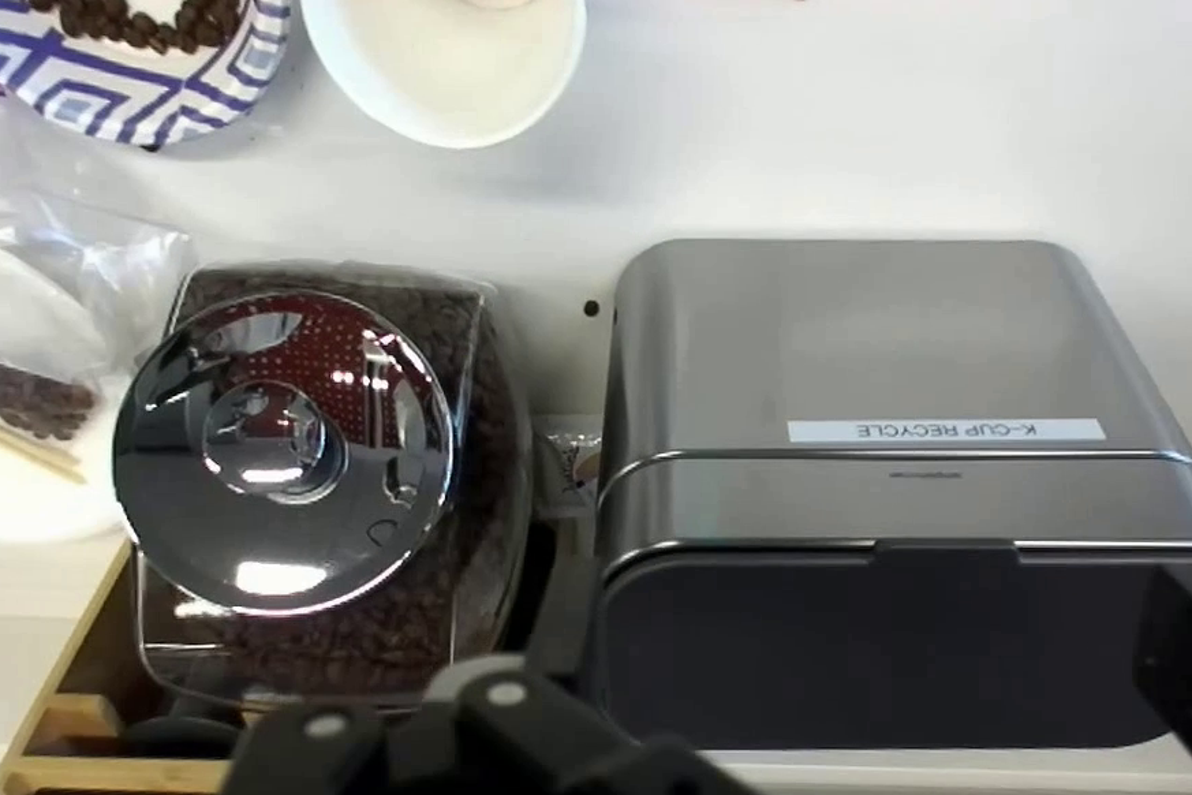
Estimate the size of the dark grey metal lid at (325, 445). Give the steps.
Actual size ≈ 12.4 cm
Opposite edges: (115, 481), (450, 425)
Apparent size = √((450 - 115)² + (481 - 425)²) = 340 px
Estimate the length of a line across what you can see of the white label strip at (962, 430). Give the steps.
Actual size ≈ 11.8 cm
Opposite edges: (788, 432), (1101, 430)
Apparent size = √((1101 - 788)² + (432 - 430)²) = 313 px
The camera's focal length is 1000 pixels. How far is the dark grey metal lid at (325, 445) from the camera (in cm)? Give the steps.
Depth = focal length · actual size / apparent size = 1000 · 12.4 / 340 = 36.5 cm
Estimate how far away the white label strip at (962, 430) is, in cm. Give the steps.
Depth = focal length · actual size / apparent size = 1000 · 11.8 / 313 = 37.7 cm
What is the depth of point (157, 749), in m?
0.501
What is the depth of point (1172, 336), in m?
0.531
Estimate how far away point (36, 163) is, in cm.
44.6
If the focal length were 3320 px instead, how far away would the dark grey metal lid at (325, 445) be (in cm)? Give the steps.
Depth = focal length · actual size / apparent size = 3320 · 12.4 / 340 = 121.1 cm
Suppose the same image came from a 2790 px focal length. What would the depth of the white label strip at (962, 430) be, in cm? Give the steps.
Depth = focal length · actual size / apparent size = 2790 · 11.8 / 313 = 105.2 cm
